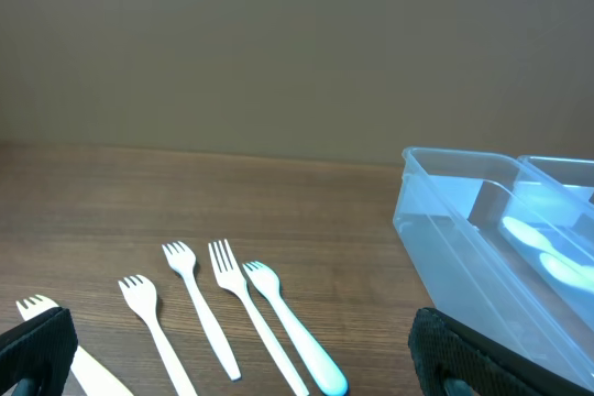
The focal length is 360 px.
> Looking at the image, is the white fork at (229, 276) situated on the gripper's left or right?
left
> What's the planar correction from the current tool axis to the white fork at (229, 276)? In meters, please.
left 0.02m, down 0.15m
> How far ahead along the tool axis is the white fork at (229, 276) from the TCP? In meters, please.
0.21m
